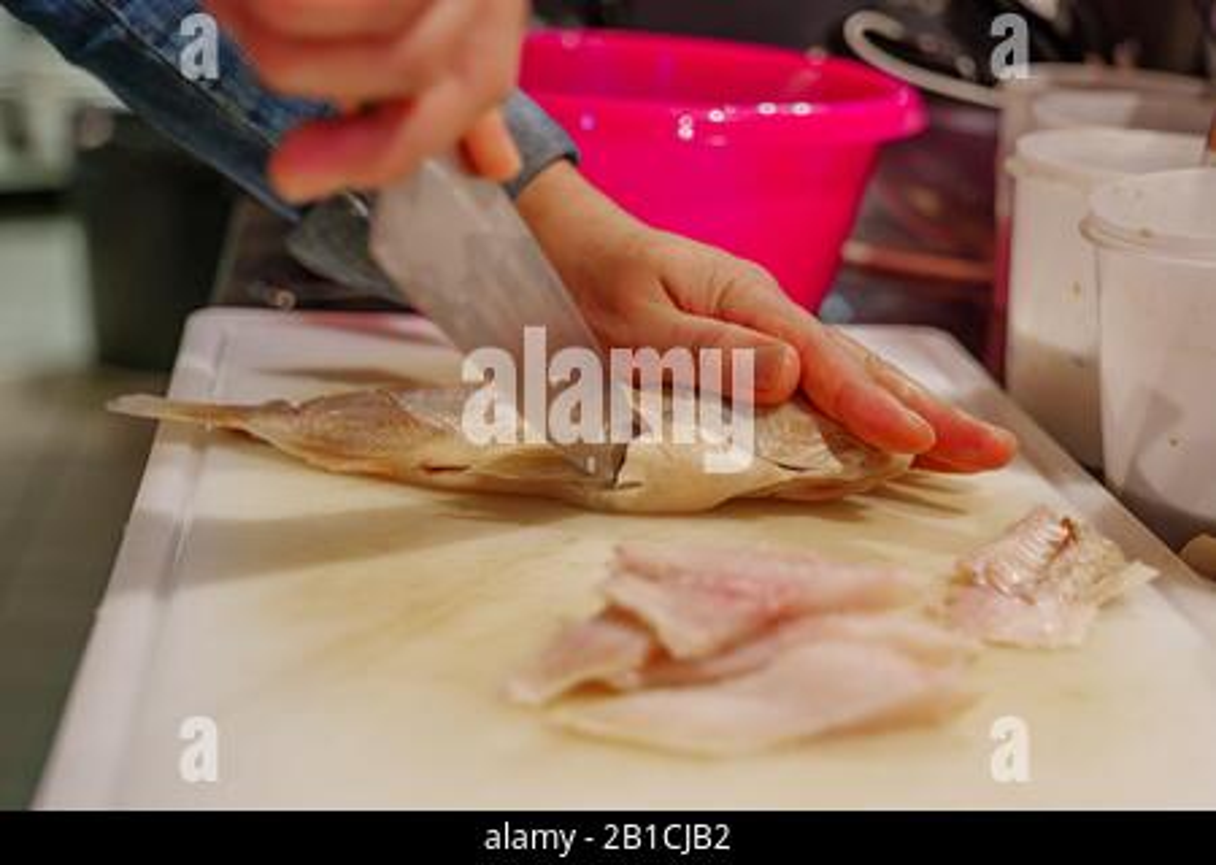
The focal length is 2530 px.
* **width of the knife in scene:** 2.0 inches
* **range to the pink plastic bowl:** 50.2 inches
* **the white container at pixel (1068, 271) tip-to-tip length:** 5.7 inches
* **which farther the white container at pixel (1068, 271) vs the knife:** the white container
